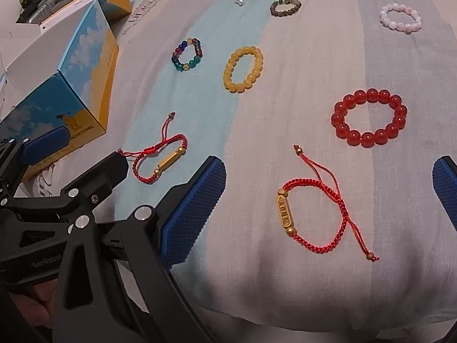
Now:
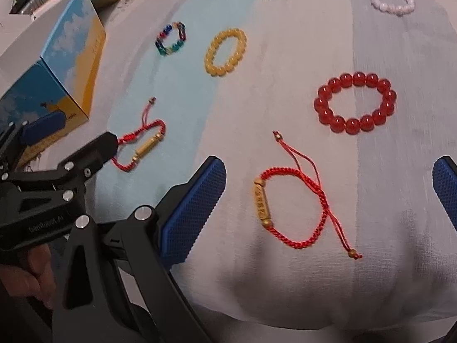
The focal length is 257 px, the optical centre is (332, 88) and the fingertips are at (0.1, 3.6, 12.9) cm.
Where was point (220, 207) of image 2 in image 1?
[244, 215]
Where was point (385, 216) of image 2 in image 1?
[400, 220]
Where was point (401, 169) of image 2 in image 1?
[413, 178]
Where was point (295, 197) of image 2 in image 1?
[317, 205]
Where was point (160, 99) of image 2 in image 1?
[180, 113]
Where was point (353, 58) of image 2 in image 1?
[366, 75]
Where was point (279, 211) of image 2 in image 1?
[301, 219]
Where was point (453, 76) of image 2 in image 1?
out of view
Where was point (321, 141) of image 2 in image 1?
[339, 153]
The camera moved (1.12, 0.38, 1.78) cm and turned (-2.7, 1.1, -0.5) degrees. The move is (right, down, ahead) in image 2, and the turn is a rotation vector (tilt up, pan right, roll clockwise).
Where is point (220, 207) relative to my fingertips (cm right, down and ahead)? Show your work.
In image 1: (244, 215)
Lens distortion: too large to triangulate
Depth ~ 17.9 cm
Right of the camera ~ -9.1 cm
Down from the camera ~ 9.7 cm
Offset = (right, down, depth) - fingertips = (-9.1, 9.7, 17.9) - (0.1, 3.6, 12.9) = (-9.2, 6.1, 5.0) cm
Is that point where the fingertips would close? no
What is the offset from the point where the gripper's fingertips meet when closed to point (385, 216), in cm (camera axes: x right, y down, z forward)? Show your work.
In image 1: (400, 220)
Lens distortion: too large to triangulate
Depth ~ 17.8 cm
Right of the camera ~ 4.1 cm
Down from the camera ~ 9.8 cm
Offset = (right, down, depth) - fingertips = (4.1, 9.8, 17.8) - (0.1, 3.6, 12.9) = (4.0, 6.2, 4.9) cm
Is that point where the fingertips would close? no
